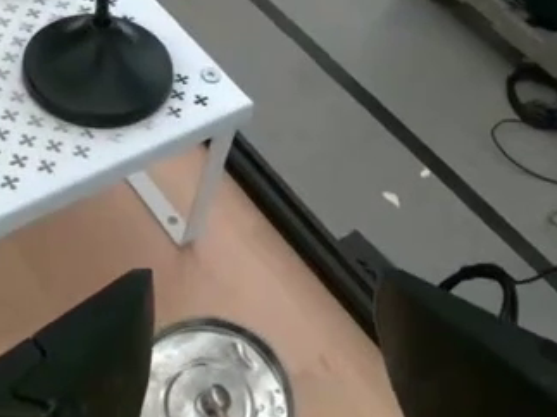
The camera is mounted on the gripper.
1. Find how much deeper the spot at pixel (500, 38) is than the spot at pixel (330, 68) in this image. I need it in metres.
About 0.42 m
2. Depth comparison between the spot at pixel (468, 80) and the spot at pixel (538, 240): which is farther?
The spot at pixel (468, 80)
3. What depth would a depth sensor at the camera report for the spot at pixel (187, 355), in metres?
About 0.24 m
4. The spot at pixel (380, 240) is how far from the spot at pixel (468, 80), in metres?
About 0.87 m
